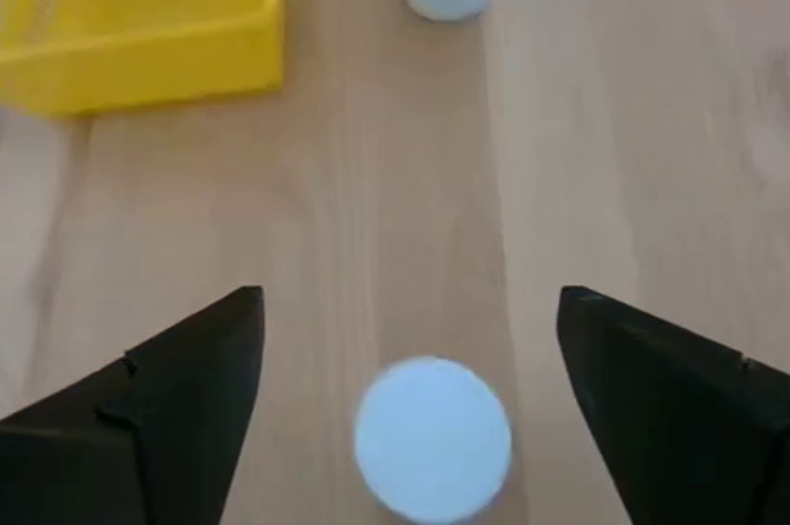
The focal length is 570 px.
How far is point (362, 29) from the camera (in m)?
0.270
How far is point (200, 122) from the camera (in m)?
0.265
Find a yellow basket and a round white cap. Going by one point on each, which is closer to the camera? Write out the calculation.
Yellow basket: pixel (110, 6), depth ~ 30.3 cm
Round white cap: pixel (431, 421), depth ~ 13.1 cm
Compare the depths: 13.1 < 30.3
Closer to the camera: round white cap
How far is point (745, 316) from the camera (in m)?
0.193
